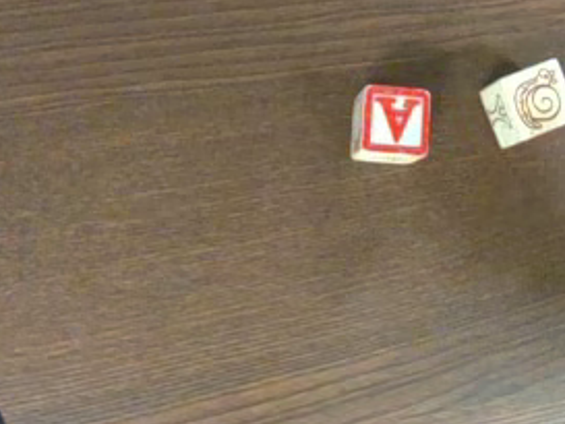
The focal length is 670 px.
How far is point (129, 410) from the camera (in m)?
0.30
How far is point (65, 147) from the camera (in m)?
0.30
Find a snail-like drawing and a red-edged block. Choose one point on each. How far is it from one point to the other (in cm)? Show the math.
Snail-like drawing: at (537, 92), depth: about 30.5 cm
Red-edged block: at (394, 108), depth: about 29.3 cm
Difference in the image plane: about 6.6 cm
Depth difference = 30.5 - 29.3 = 1.2 cm
Distance = sqrt(difference in the image plane^2 + depth difference^2) = sqrt(6.6^2 + 1.2^2) = 6.7 cm
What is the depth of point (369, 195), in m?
0.32
